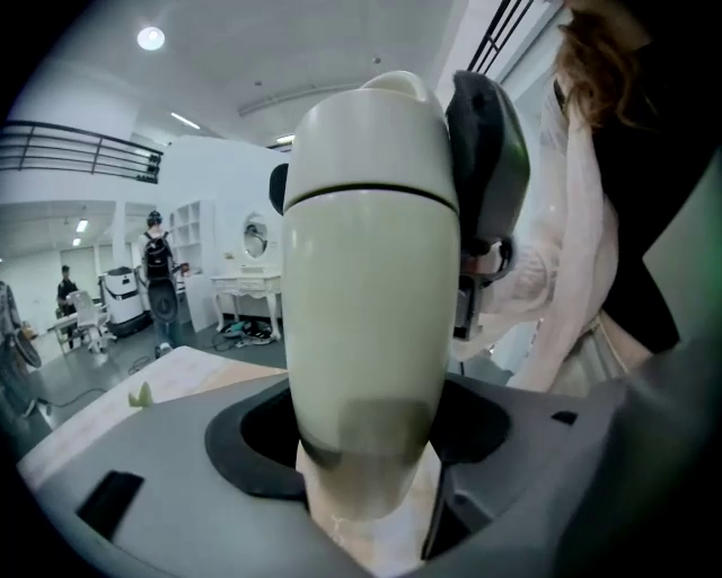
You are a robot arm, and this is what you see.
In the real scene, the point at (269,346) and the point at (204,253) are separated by 1.72 meters, point to point.
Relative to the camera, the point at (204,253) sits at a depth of 1.95 meters.
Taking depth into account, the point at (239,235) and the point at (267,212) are 0.55 meters apart.
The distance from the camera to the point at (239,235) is 2.06 meters.
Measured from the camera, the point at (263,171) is 1.89 meters away.
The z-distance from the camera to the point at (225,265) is 2.13 meters.
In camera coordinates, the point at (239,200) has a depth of 1.97 meters.
